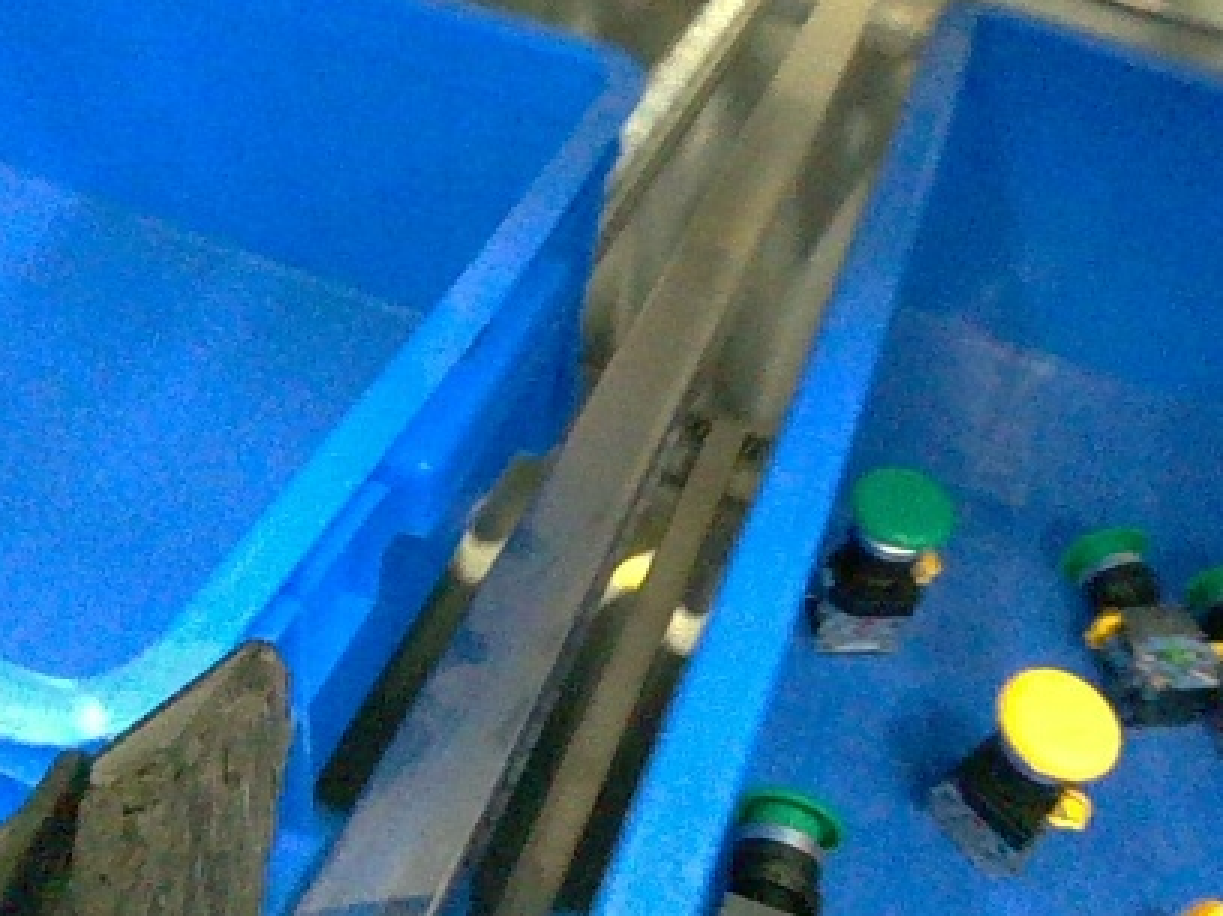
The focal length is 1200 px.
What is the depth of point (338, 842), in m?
0.341
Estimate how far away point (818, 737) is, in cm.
43.5
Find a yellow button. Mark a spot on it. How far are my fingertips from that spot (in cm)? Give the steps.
Where the fingertips would meet: pixel (766, 676), depth ≈ 10.2 cm
Yellow button: pixel (1053, 725), depth ≈ 38.6 cm
Forward = object depth − fingertip depth = 38.6 − 10.2 = 28.4 cm
Right of the fingertips ≈ 11.8 cm
Down from the fingertips ≈ 7.6 cm
Distance = √(forward² + right² + down²) = √(28.4² + 11.8² + 7.6²) = 31.7 cm
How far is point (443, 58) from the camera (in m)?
0.483
